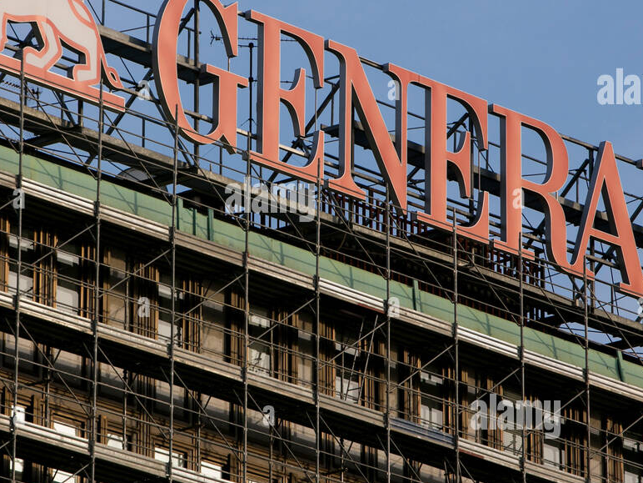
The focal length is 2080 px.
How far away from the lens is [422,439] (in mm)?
54214

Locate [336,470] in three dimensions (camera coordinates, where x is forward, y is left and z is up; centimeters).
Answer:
(5375, -38, -589)

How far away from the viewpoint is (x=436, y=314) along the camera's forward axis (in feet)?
188

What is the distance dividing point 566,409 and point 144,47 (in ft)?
52.8

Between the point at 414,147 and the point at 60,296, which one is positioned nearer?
the point at 60,296

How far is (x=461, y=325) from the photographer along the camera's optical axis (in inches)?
2259

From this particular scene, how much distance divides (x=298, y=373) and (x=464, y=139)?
10.3m

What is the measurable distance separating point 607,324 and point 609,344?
125cm

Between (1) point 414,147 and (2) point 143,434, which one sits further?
(1) point 414,147

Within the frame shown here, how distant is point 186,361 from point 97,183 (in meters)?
5.07

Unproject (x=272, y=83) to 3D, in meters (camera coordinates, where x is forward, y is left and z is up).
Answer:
(55.95, 1.31, 4.26)

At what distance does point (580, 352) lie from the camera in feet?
201

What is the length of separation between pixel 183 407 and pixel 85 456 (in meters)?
4.47

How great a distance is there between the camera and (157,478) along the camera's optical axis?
48241mm

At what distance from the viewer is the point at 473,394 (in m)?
57.7

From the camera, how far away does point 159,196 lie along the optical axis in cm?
5407

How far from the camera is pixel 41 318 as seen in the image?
47514 millimetres

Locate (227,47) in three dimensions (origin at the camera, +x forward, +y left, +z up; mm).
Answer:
(55729, 2510, 5178)

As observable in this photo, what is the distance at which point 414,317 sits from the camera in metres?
55.3

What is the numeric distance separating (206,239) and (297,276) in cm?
256

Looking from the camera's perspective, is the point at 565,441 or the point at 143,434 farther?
the point at 565,441
